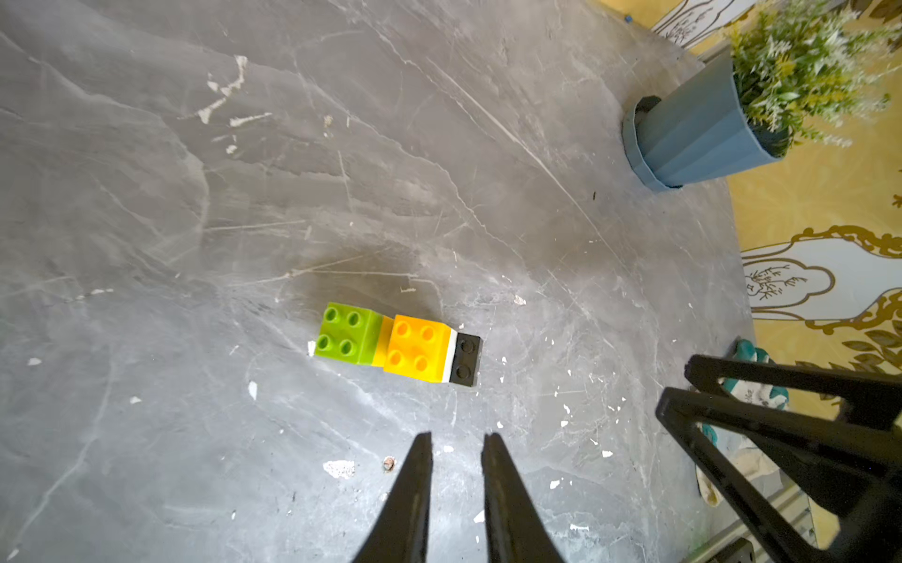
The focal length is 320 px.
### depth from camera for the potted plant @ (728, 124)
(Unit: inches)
About 13.5 inches.

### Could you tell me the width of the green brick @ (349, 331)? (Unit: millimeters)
About 35 millimeters.

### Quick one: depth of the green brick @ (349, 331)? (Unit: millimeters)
About 190 millimeters.

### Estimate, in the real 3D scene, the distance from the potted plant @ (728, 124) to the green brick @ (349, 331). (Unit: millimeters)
About 435 millimeters.

